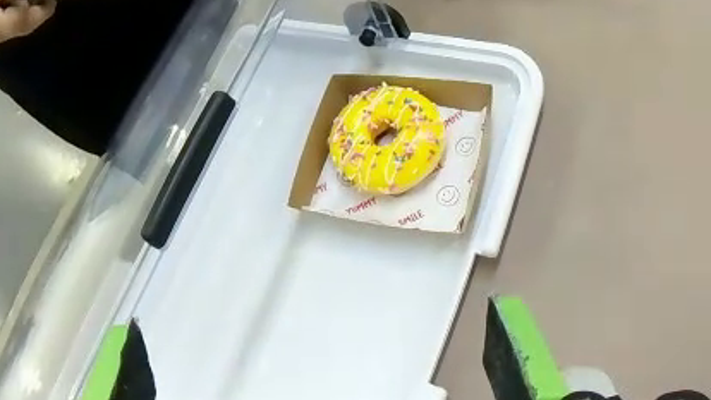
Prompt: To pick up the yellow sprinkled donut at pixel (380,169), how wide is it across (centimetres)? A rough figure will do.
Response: 9 cm

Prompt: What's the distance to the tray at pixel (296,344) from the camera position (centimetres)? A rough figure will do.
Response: 46 cm

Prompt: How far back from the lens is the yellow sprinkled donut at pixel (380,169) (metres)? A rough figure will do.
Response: 0.47 m

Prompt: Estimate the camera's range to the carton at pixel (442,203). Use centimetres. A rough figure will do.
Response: 47 cm

